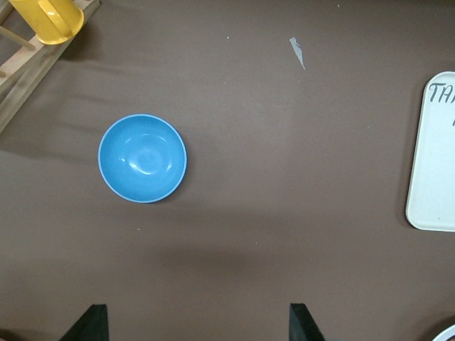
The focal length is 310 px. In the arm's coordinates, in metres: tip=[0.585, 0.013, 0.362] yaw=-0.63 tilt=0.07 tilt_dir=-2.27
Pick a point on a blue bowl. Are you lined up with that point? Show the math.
Blue bowl: pixel (141, 150)
Going straight down, the gripper lands at: (214, 195)
Error right in the picture ≈ -0.117 m
Error up in the picture ≈ 0.081 m
Picture right, in the arm's axes = (cos(yaw), sin(yaw)) = (cos(-0.63), sin(-0.63)) = (0.808, -0.589)
Picture up, in the arm's axes = (-sin(yaw), cos(yaw)) = (0.589, 0.808)
Move = error right × picture right + error up × picture up = -0.117 × (0.808, -0.589) + 0.081 × (0.589, 0.808) = (-0.047, 0.134) m
Goal = tip + move = (0.585, 0.013) + (-0.047, 0.134) = (0.538, 0.147) m
Distance to move = √((-0.047)² + 0.134²) = 0.142 m
Lined up (within 0.02 m)? 0.142 ≥ 0.02, so no
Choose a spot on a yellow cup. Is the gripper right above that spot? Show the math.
Yellow cup: pixel (55, 20)
Going straight down, the gripper lands at: (214, 195)
Error right in the picture ≈ -0.200 m
Error up in the picture ≈ 0.251 m
Picture right, in the arm's axes = (cos(yaw), sin(yaw)) = (cos(-0.63), sin(-0.63)) = (0.808, -0.589)
Picture up, in the arm's axes = (-sin(yaw), cos(yaw)) = (0.589, 0.808)
Move = error right × picture right + error up × picture up = -0.200 × (0.808, -0.589) + 0.251 × (0.589, 0.808) = (-0.014, 0.321) m
Goal = tip + move = (0.585, 0.013) + (-0.014, 0.321) = (0.571, 0.334) m
Distance to move = √((-0.014)² + 0.321²) = 0.321 m
Lined up (within 0.02 m)? 0.321 ≥ 0.02, so no
